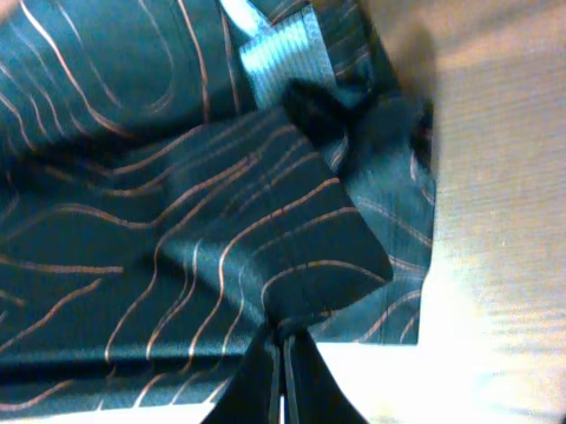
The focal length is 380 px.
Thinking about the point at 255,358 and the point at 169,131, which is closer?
the point at 255,358

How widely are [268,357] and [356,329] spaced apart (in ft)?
0.50

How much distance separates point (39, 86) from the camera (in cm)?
16.8

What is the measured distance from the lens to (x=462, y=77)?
0.490ft

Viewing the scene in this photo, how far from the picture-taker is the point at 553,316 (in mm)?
202

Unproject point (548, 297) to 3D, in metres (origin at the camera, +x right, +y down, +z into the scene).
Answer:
(0.137, 0.044, 0.196)

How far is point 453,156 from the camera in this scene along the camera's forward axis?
166 mm

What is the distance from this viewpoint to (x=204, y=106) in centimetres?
16.5

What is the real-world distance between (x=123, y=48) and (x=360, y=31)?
3.82 inches

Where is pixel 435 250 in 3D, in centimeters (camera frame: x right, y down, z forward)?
(7.6, 1.9, 19.0)

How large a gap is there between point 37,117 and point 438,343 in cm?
24.1

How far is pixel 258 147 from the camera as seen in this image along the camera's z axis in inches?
6.28

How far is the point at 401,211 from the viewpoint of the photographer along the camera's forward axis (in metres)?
0.17

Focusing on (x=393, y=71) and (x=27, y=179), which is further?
(x=27, y=179)

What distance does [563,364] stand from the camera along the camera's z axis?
0.714 feet

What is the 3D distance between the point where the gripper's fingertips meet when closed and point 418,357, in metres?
0.17

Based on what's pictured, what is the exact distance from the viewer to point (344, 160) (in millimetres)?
163

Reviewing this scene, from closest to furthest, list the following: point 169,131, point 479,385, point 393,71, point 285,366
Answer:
point 285,366
point 393,71
point 169,131
point 479,385

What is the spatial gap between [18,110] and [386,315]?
0.685 ft

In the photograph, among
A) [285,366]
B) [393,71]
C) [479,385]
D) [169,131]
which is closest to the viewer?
[285,366]

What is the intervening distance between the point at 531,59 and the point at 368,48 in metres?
0.06

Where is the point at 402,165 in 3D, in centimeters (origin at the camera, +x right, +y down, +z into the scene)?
(5.0, -2.0, 16.1)

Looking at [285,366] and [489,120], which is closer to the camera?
[285,366]

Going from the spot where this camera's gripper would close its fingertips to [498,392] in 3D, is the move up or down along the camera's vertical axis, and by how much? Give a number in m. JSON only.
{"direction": "down", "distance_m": 0.078}

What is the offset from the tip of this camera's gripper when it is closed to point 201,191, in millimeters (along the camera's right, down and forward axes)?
(-35, -44, 76)

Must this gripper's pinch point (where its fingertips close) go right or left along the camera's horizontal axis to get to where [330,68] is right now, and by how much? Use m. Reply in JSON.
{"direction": "right", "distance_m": 0.019}
